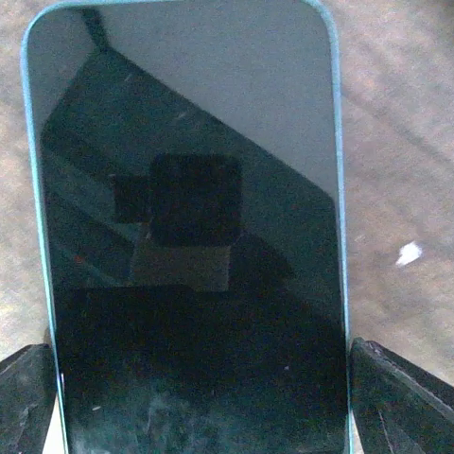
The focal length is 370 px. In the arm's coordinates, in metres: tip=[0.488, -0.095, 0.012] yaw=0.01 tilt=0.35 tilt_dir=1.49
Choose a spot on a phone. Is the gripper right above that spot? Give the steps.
Phone: at (183, 118)
Going straight down, the gripper lands at: (201, 365)
Gap right in the image: about -0.003 m
Gap up in the image: about 0.061 m
Image right, in the arm's axes = (cos(yaw), sin(yaw)) = (cos(0.01), sin(0.01)) = (1.000, 0.010)
Image up, in the arm's axes = (-sin(yaw), cos(yaw)) = (-0.010, 1.000)
Move = gap right * image right + gap up * image up = -0.003 * (1.000, 0.010) + 0.061 * (-0.010, 1.000) = (-0.004, 0.061) m
Goal = tip + move = (0.488, -0.095) + (-0.004, 0.061) = (0.484, -0.034) m
Distance to move = sqrt((-0.004)^2 + 0.061^2) = 0.061 m
Lined up (within 0.02 m)? 0.061 >= 0.02, so no
